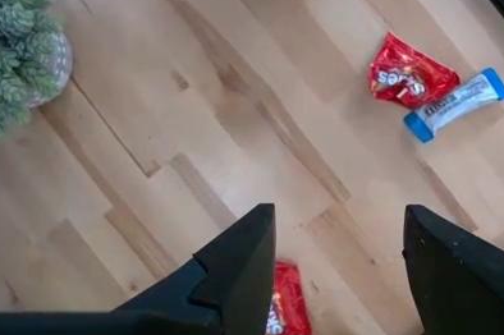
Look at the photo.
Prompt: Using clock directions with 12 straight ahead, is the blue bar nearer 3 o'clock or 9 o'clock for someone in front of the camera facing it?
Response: 9 o'clock

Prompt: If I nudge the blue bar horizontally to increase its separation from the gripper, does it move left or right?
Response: right

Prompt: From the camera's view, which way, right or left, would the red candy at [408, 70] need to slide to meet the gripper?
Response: left

